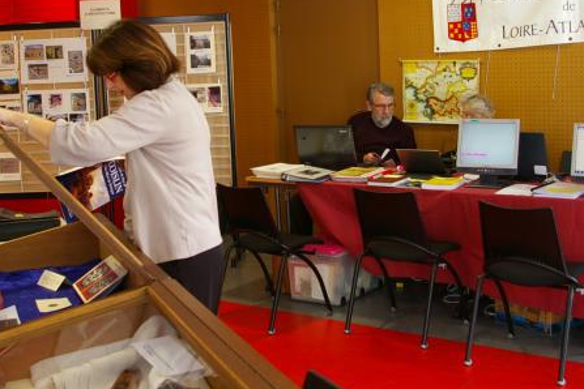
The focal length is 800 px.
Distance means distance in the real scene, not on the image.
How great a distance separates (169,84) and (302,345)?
251 cm

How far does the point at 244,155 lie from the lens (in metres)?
7.59

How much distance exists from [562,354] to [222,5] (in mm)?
4604

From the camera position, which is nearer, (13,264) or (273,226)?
(13,264)

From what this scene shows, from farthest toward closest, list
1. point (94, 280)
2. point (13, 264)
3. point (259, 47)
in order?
1. point (259, 47)
2. point (13, 264)
3. point (94, 280)

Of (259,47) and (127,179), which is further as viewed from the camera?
(259,47)

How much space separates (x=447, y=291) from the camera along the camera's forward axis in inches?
219

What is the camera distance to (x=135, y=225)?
8.83 ft

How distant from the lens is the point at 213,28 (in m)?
6.33

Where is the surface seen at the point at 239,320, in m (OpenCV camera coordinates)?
(-0.34, 0.81, 5.24)

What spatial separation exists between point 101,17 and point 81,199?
13.7ft

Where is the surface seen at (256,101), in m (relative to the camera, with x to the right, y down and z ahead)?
(-0.33, -0.86, 7.37)

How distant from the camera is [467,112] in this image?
216 inches

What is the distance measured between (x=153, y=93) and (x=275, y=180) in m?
2.81

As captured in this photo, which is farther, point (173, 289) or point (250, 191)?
point (250, 191)

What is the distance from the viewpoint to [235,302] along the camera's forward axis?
5636 mm

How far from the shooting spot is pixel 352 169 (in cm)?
553

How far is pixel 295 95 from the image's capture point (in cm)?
725

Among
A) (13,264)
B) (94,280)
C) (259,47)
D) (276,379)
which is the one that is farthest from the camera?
(259,47)

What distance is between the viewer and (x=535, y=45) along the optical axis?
19.5 feet

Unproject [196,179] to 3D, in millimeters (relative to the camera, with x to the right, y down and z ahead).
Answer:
(-320, -51, 2681)

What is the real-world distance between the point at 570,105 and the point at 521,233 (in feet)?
6.63

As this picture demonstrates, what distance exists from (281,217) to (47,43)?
2630mm
